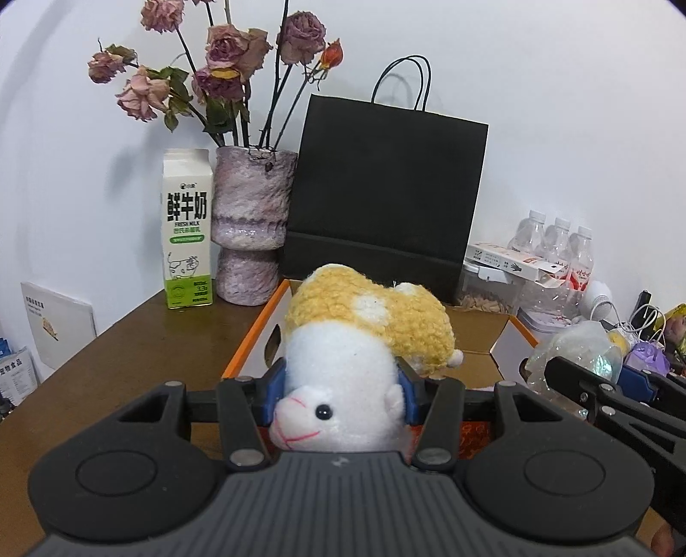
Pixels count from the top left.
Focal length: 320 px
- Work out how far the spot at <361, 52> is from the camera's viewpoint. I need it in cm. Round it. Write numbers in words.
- forty-four centimetres
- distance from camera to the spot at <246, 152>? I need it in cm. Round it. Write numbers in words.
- thirty-nine centimetres
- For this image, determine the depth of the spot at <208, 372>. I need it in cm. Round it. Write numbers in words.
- thirty-two centimetres
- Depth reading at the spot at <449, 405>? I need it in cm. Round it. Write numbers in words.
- eight centimetres
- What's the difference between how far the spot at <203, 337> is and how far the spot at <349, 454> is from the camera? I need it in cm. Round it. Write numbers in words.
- thirty-two centimetres
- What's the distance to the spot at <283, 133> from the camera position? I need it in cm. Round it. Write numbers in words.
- fifty centimetres
